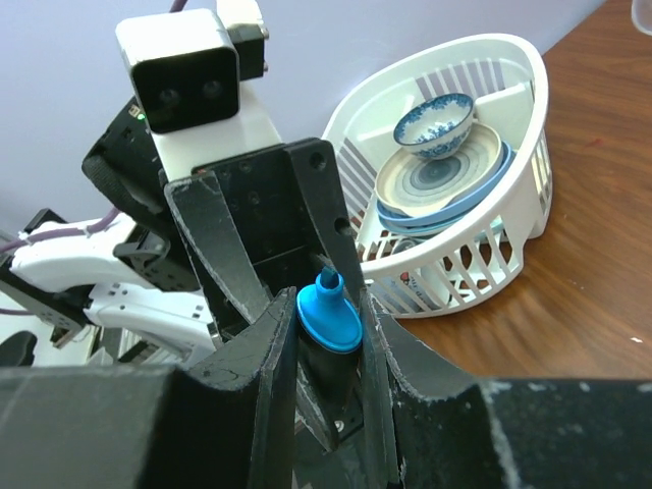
Measure the width of the blue pen cap near x=329, y=318 from the image. Use cm. Just the number.
1.7

camera to the blue pen cap near x=329, y=318 distance pls
Use cm. Just the number.
12.8

In the actual world, the white basket near x=479, y=70 is how far from the blue pen cap near x=329, y=318, in cm? Just the number.
57.3

please estimate depth for the white basket near x=479, y=70
Use cm. Just the number.
57.8

